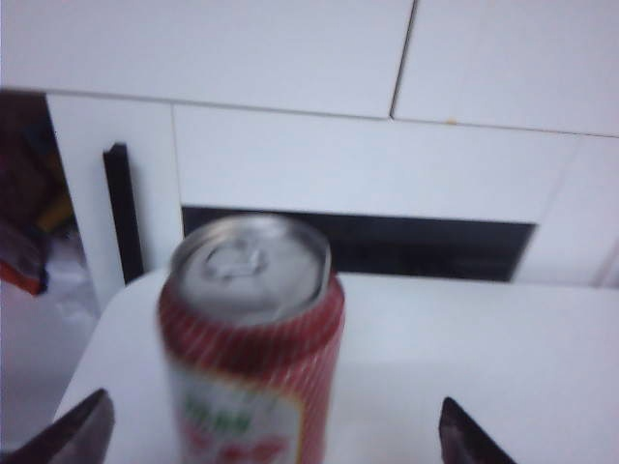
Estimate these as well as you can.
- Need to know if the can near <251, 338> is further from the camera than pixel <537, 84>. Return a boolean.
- false
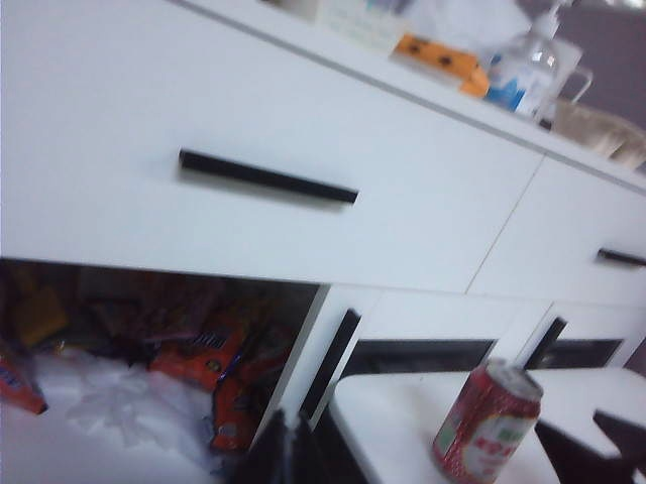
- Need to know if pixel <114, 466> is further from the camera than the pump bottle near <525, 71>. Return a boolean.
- true
